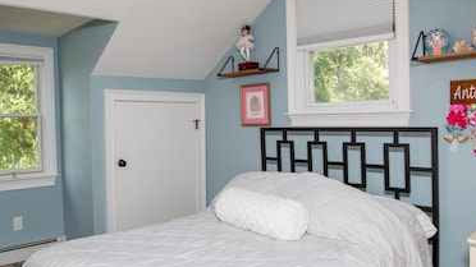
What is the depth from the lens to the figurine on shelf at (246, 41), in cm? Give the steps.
Edges: (250, 26), (242, 58)
Real size across the view: about 27.3 cm
Apparent size = sqrt((250 - 242)^2 + (58 - 26)^2) = 33 px
Focal length: about 420 px
Distance from the camera = focal length * real size / apparent size = 420 * 27.3 / 33 = 347.5 cm
